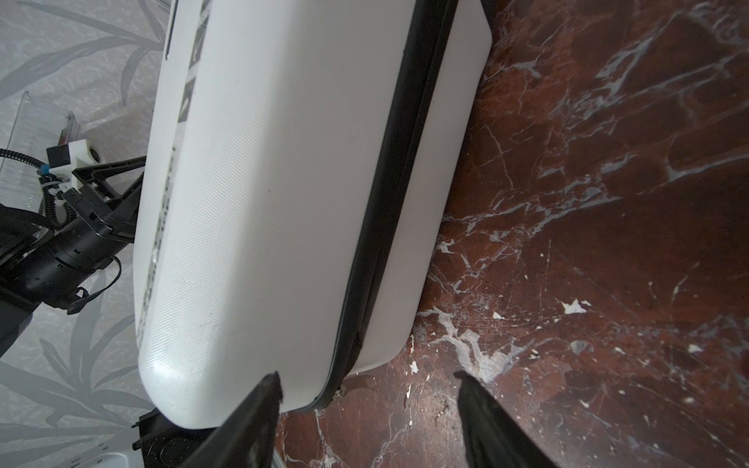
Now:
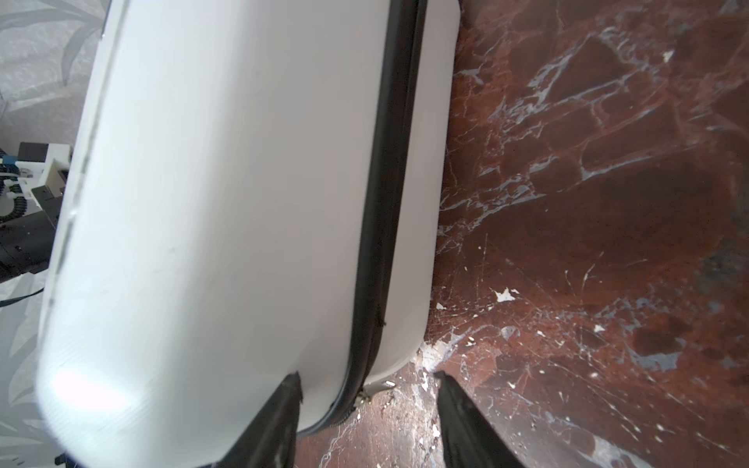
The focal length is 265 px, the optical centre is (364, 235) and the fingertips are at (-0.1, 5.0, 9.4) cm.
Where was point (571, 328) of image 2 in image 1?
[658, 346]
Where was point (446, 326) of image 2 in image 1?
[504, 336]
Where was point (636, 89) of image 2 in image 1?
[740, 73]
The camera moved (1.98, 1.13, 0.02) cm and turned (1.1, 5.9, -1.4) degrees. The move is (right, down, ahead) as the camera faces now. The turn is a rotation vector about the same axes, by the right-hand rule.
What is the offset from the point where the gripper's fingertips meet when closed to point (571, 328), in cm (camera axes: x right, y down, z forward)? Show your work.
In image 1: (658, 346)
Lens distortion: small
Without the rotation = (658, 346) rotated by (-1.1, -5.9, 1.4) degrees = (603, 347)
Shift in x = 603 - 571 = 32 px
Pixels from centre = 603 - 364 = 239 px
Depth = (focal length * move right - pixels from centre * move ahead) / shift = (265 * 1.98 - 239 * 0.02) / 32 = (524.7 - 4.78) / 32 = 519.92 / 32 = 16.2 cm
Right of the camera ≈ 12.7 cm
Down from the camera ≈ 5.3 cm
From the fingertips = (right, down, depth) - fingertips = (12.7, 5.3, 16.2) - (-0.1, 5.0, 9.4) = (12.8, 0.3, 6.8) cm
Between the fingers? no
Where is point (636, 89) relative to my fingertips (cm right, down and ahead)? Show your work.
In image 1: (740, 73)
Lens distortion: small
Without the rotation = (740, 73) rotated by (-1.1, -5.9, 1.4) degrees = (668, 107)
Shift in x = 668 - 636 = 32 px
Pixels from centre = 668 - 364 = 304 px
Depth = (focal length * move right - pixels from centre * move ahead) / shift = (265 * 1.98 - 304 * 0.02) / 32 = (524.7 - 6.08) / 32 = 518.62 / 32 = 16.2 cm
Right of the camera ≈ 16.7 cm
Down from the camera ≈ -8.5 cm
From the fingertips = (right, down, depth) - fingertips = (16.7, -8.5, 16.2) - (-0.1, 5.0, 9.4) = (16.8, -13.5, 6.8) cm
Between the fingers? no
